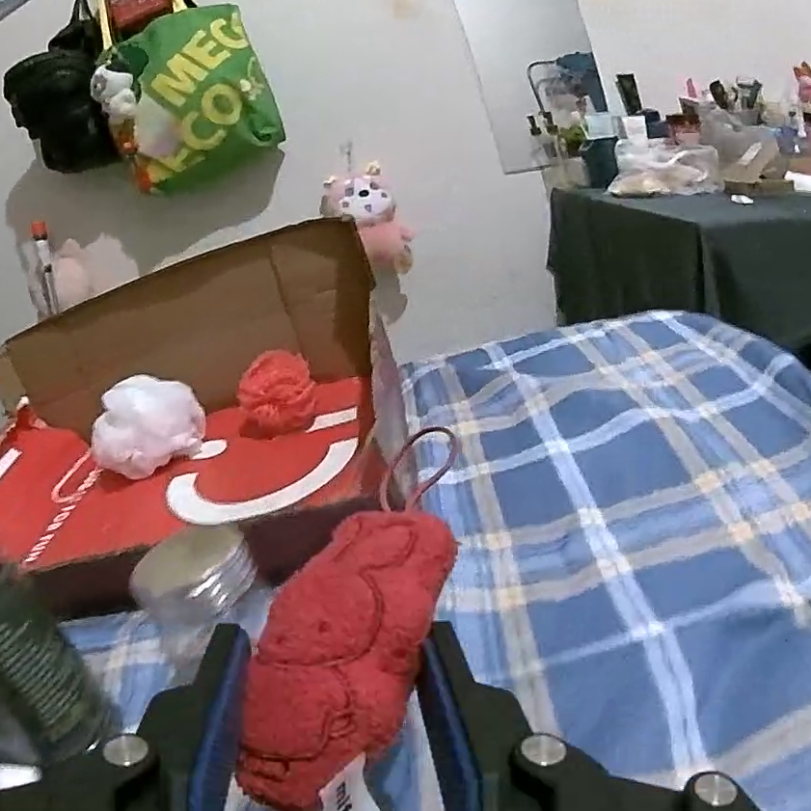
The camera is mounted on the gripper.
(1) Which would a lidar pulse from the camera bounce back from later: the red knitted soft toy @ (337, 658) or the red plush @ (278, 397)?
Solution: the red plush
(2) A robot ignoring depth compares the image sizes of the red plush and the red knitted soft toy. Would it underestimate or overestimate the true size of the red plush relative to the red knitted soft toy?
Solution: underestimate
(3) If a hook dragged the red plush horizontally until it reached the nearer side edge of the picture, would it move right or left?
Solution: left
